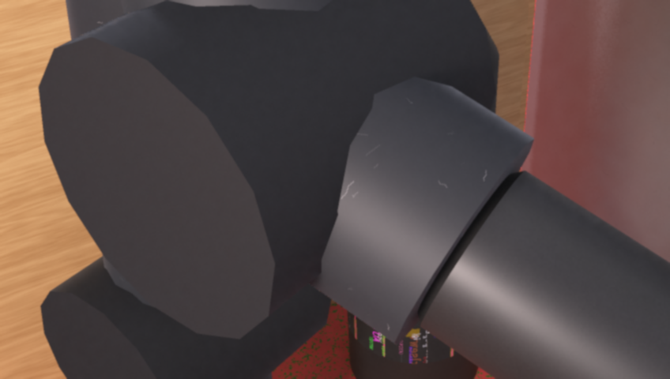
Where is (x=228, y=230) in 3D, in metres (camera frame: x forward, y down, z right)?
(0.254, 0.011, -0.027)

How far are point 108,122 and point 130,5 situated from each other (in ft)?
0.118

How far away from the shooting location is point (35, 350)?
1.980ft

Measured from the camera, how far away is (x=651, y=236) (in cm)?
96.3

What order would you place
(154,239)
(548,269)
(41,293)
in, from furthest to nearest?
(41,293)
(154,239)
(548,269)

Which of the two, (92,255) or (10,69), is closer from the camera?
(10,69)

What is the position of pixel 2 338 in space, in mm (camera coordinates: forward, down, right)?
(587, 89, -198)

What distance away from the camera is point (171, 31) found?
0.251m

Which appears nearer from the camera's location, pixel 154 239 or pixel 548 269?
pixel 548 269

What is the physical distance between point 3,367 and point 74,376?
145mm

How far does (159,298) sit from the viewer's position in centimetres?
29.9

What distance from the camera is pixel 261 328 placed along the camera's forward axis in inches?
17.76

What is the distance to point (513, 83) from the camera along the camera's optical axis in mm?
690

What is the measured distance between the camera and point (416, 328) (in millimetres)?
593

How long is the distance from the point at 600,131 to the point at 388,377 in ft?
1.824

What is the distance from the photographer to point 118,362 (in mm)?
431

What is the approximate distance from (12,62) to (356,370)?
296 mm

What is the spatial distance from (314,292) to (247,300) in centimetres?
21.0

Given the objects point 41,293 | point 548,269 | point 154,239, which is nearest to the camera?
point 548,269

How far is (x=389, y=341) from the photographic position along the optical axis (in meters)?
0.605

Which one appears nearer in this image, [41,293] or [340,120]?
[340,120]

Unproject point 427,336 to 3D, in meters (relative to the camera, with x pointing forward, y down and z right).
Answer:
(0.598, 0.089, 0.056)

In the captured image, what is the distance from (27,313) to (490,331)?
395 millimetres
